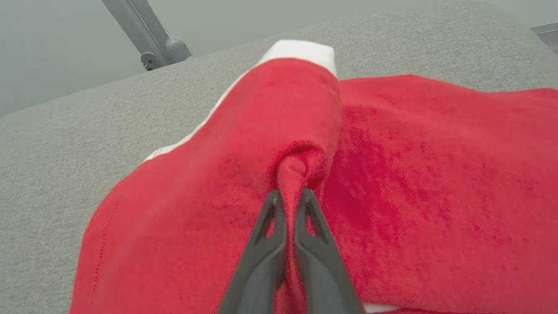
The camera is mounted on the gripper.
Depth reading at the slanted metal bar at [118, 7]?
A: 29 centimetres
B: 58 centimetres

B

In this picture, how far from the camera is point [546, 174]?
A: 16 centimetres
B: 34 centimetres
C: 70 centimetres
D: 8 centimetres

A

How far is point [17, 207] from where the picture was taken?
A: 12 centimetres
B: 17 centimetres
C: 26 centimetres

C

